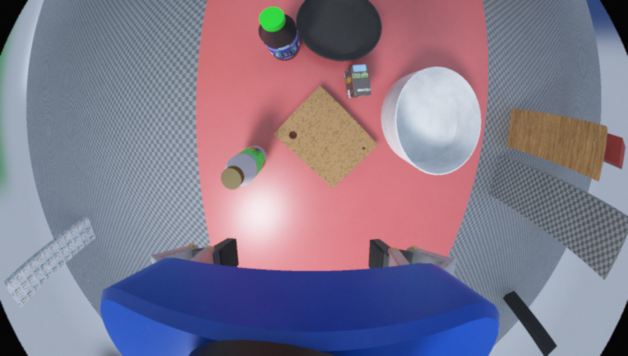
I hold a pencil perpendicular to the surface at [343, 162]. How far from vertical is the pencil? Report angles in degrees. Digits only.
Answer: 0
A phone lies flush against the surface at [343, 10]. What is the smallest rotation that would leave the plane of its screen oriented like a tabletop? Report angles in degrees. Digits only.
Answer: 0
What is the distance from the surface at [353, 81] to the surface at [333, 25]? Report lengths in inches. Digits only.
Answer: 5.2
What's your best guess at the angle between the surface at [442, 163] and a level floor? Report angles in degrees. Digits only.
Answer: 89
